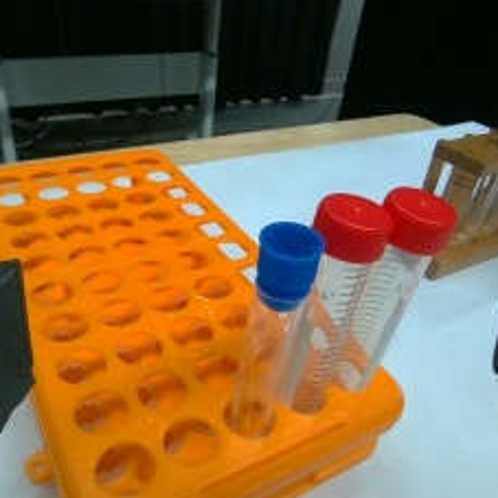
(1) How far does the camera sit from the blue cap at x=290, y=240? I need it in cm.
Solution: The blue cap at x=290, y=240 sits about 12cm away.
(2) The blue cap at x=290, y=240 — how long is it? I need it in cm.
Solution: I'd put the blue cap at x=290, y=240 at 2cm.
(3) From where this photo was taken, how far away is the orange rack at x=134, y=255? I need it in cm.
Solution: About 24cm from the camera.
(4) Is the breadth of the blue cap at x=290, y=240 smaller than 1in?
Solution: yes
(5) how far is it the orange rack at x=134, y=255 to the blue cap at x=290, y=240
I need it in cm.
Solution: Estimated: 13cm.
